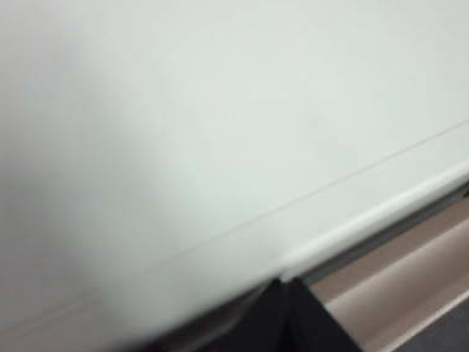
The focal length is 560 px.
closest to claw, the beige handle or the cream Toshiba oven ... The beige handle.
